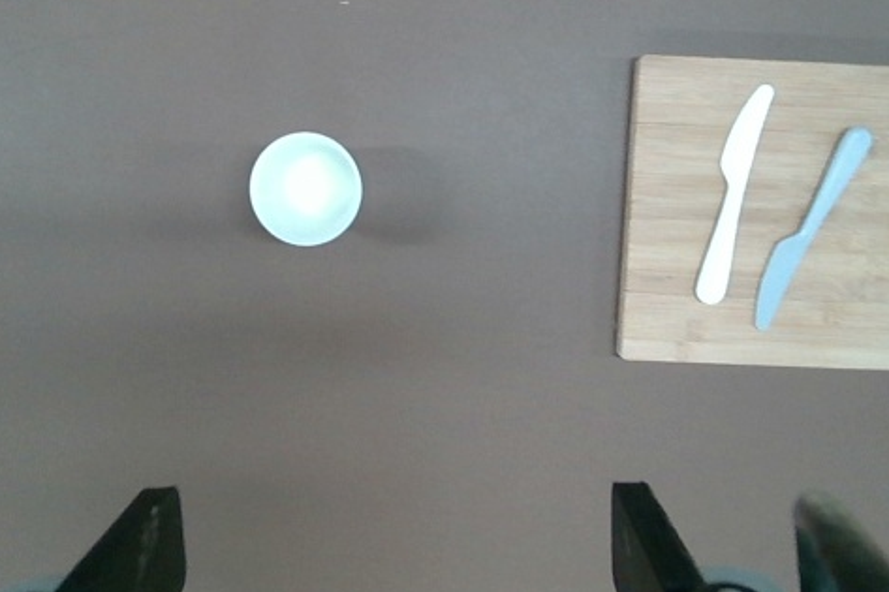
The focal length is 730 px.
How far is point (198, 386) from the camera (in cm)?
58.3
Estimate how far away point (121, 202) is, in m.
0.571
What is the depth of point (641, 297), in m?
0.568
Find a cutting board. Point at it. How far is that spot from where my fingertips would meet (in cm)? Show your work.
Where the fingertips would meet: at (396, 495), depth ≈ 16.4 cm
Cutting board: at (835, 218), depth ≈ 56.4 cm
Forward = object depth - fingertip depth = 56.4 - 16.4 = 40.0 cm
Right of the fingertips ≈ 31.6 cm
Down from the fingertips ≈ -6.9 cm
Distance = √(forward² + right² + down²) = √(40.0² + 31.6² + (-6.9)²) = 51.4 cm
